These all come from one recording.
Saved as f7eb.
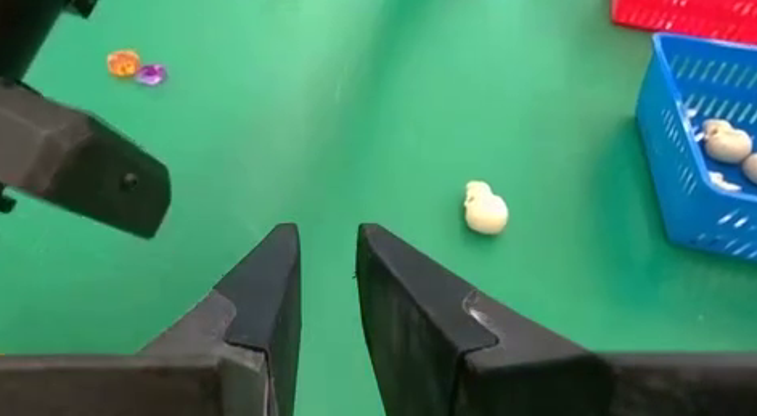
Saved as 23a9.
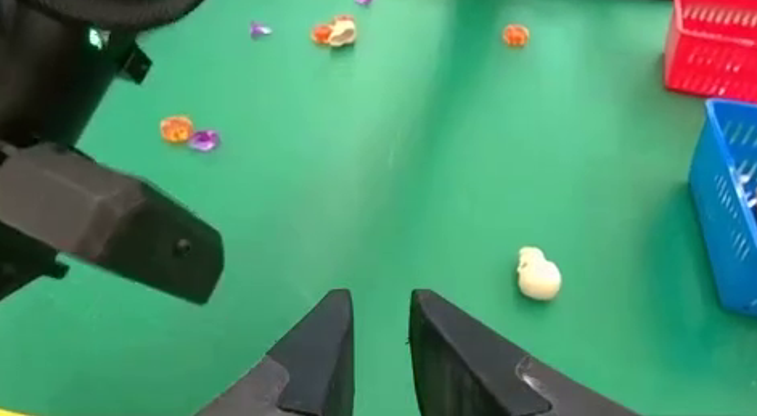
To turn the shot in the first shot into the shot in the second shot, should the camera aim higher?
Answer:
yes
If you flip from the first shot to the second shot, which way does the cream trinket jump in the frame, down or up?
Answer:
down
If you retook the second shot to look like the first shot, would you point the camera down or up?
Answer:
down
